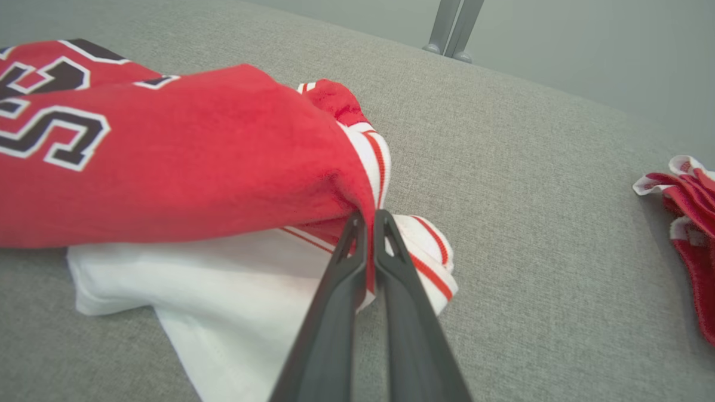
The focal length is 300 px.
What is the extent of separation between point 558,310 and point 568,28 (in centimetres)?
56.2

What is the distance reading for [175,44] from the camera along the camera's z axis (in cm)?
27.1

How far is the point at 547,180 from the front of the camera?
0.23 meters

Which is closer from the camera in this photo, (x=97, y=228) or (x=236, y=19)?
(x=97, y=228)

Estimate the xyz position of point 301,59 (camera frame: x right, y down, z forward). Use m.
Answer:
(-0.054, -0.137, 0.280)

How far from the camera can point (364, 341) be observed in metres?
0.15

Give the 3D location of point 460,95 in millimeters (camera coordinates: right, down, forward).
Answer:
(98, -101, 278)

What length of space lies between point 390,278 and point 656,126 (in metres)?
0.41

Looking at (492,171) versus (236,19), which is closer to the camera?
(492,171)

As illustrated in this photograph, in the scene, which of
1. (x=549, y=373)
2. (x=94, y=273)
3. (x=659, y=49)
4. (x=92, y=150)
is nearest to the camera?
(x=92, y=150)

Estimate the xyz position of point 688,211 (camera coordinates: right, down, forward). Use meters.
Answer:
(0.221, 0.007, 0.184)

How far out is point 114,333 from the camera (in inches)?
5.64

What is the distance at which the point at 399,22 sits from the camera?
22.95 inches

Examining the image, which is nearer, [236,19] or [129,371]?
[129,371]

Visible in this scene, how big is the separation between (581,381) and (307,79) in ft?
0.93

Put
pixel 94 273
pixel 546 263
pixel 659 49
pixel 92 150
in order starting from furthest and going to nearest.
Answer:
pixel 659 49, pixel 546 263, pixel 94 273, pixel 92 150

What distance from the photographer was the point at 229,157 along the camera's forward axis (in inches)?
4.04

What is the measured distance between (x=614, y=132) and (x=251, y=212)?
352mm

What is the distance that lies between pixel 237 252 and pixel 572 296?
0.19 metres

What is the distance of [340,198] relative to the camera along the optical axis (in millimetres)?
104

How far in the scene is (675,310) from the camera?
0.18m

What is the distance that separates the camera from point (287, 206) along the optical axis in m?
0.10

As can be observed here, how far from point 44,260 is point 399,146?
230 millimetres
